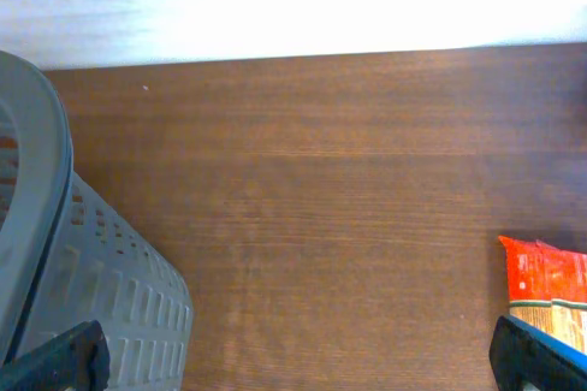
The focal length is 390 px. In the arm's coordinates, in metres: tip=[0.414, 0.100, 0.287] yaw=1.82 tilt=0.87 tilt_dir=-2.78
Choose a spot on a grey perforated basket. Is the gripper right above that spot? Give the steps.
Grey perforated basket: at (37, 262)
Going straight down, the gripper lands at: (341, 363)
Error right in the image ≈ -0.100 m
Error up in the image ≈ 0.029 m
Image right, in the arm's axes = (cos(yaw), sin(yaw)) = (cos(1.82), sin(1.82)) = (-0.247, 0.969)
Image up, in the arm's axes = (-sin(yaw), cos(yaw)) = (-0.969, -0.247)
Move = error right × image right + error up × image up = -0.100 × (-0.247, 0.969) + 0.029 × (-0.969, -0.247) = (-0.003, -0.104) m
Target = tip + move = (0.414, 0.100) + (-0.003, -0.104) = (0.411, -0.004) m
Length of the move = √((-0.003)² + (-0.104)²) = 0.104 m
Lined up (within 0.02 m)? 0.104 ≥ 0.02, so no
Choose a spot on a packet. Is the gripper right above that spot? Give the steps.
Packet: at (561, 291)
Going straight down, the gripper lands at: (341, 363)
Error right in the image ≈ 0.195 m
Error up in the image ≈ 0.059 m
Image right, in the arm's axes = (cos(yaw), sin(yaw)) = (cos(1.82), sin(1.82)) = (-0.247, 0.969)
Image up, in the arm's axes = (-sin(yaw), cos(yaw)) = (-0.969, -0.247)
Move = error right × image right + error up × image up = 0.195 × (-0.247, 0.969) + 0.059 × (-0.969, -0.247) = (-0.105, 0.174) m
Target = tip + move = (0.414, 0.100) + (-0.105, 0.174) = (0.309, 0.274) m
Length of the move = √((-0.105)² + 0.174²) = 0.203 m
Lined up (within 0.02 m)? 0.203 ≥ 0.02, so no
